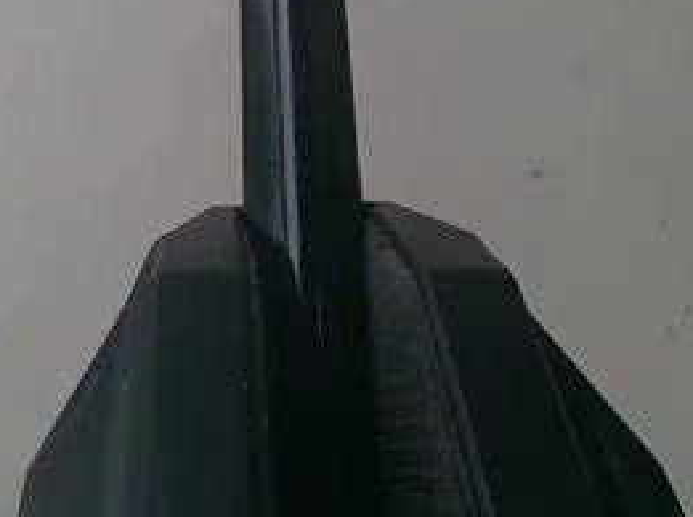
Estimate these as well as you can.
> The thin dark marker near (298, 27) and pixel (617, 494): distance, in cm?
As the crow flies, the thin dark marker near (298, 27) to pixel (617, 494) is 5.7 centimeters.
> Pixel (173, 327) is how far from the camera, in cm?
Pixel (173, 327) appears at a camera distance of 7.2 centimeters.
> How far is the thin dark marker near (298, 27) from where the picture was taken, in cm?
Along the camera's viewing axis, the thin dark marker near (298, 27) is 10.4 centimeters out.
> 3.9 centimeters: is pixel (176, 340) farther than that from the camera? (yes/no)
yes
